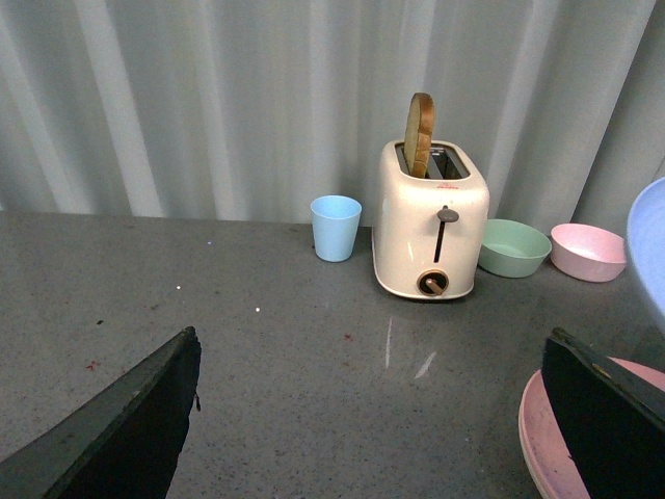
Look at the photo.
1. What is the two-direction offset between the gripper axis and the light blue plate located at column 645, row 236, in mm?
216 millimetres right, 65 millimetres down
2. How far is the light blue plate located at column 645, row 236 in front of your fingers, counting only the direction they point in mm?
183 millimetres
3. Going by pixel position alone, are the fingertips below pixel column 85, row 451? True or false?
false
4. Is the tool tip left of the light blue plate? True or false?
true
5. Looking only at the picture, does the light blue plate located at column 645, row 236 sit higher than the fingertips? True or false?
true
